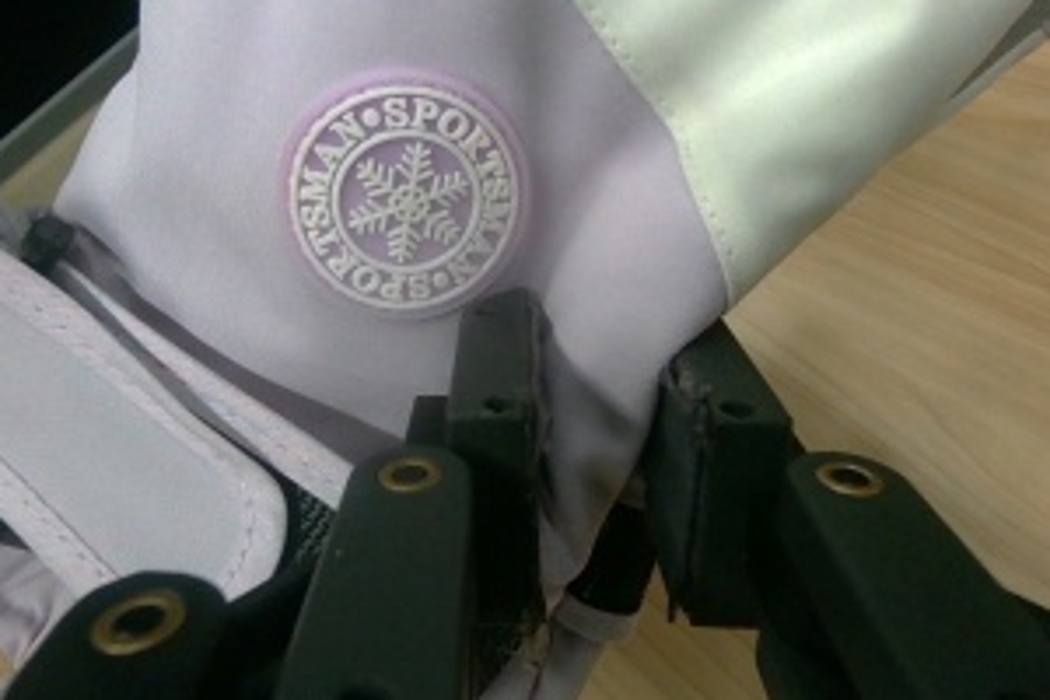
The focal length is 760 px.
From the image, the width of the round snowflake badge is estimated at 25 millimetres.
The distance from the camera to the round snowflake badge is 84 millimetres.
